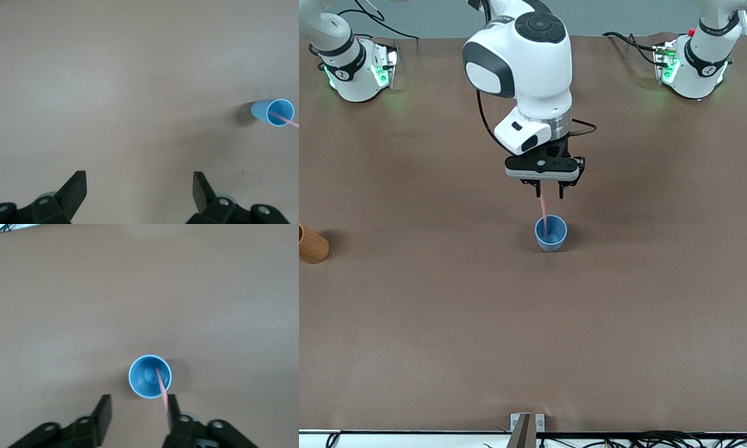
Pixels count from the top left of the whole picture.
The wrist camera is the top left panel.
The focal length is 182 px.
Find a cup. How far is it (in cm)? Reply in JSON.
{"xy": [263, 110], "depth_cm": 53.0}
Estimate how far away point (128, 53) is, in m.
0.58
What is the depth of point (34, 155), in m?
0.61
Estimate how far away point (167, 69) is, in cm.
59.1
